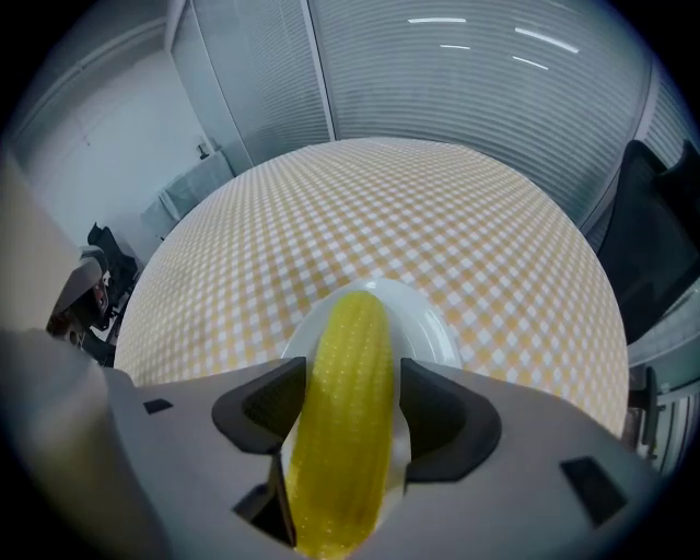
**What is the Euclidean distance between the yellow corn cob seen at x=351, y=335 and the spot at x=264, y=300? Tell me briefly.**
About 4.4 inches, straight-line.

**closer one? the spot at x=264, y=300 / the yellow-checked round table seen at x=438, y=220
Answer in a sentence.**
The spot at x=264, y=300 is nearer the lens.

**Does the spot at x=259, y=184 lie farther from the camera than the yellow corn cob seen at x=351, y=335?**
yes

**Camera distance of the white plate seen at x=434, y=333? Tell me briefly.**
Roughly 4.3 inches from the viewpoint.

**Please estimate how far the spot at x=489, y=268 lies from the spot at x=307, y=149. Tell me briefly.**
Roughly 25.3 inches.

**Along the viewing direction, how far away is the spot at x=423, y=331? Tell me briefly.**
About 4.3 inches from the camera.

